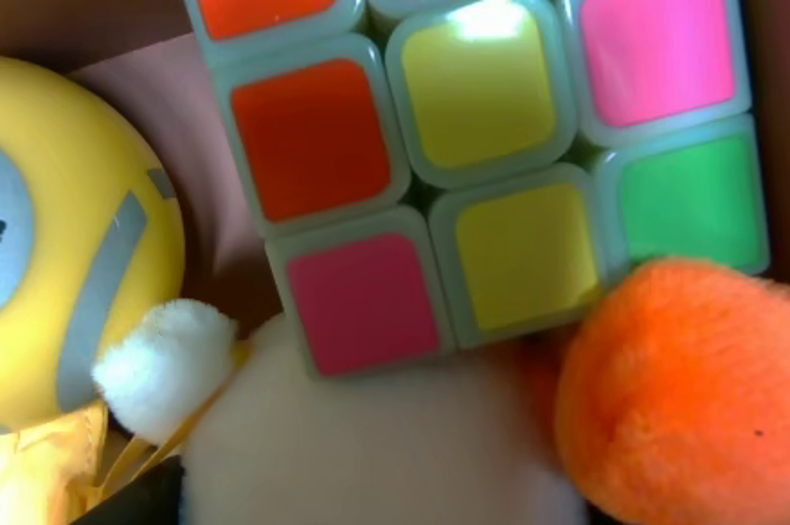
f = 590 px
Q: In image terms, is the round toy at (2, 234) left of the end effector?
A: yes
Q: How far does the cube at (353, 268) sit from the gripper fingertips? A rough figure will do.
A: 2in away.
